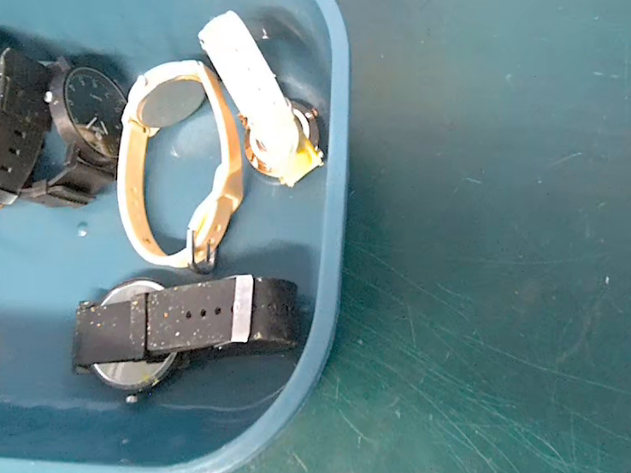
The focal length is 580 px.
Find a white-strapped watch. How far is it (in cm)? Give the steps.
Pixel: (173, 88)
Opposite edges: (119, 166), (242, 166)
Apparent size = 242 - 119 = 123 px
Physical size ≈ 5.2 cm
Depth = focal length × physical size / apparent size = 580 × 5.2 / 123 = 24.5 cm
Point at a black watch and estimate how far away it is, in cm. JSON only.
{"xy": [82, 95], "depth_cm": 23.3}
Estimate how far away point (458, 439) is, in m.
0.203
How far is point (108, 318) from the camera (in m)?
0.220
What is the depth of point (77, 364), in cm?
22.1
